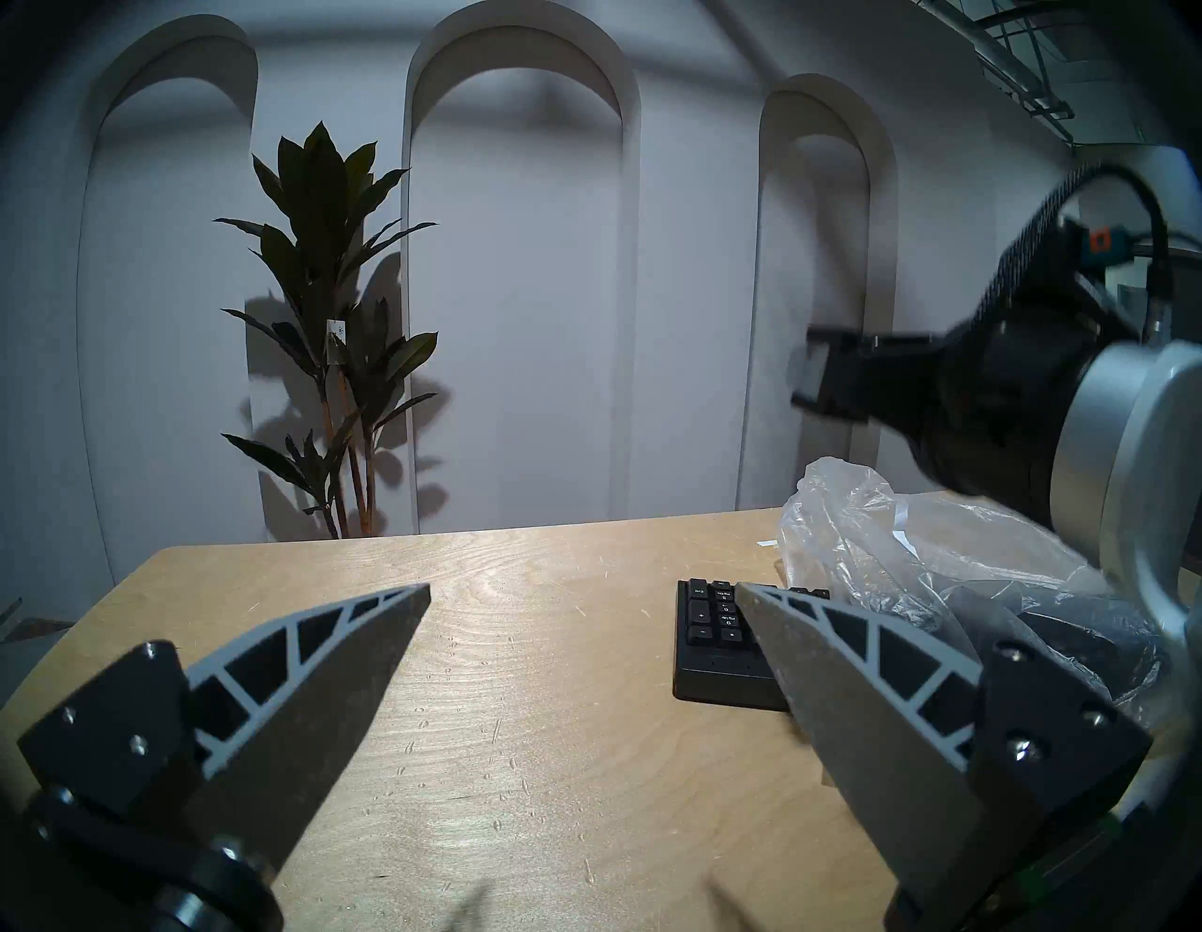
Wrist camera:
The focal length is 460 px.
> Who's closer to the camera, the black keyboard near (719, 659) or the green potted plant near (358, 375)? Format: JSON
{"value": "black keyboard"}
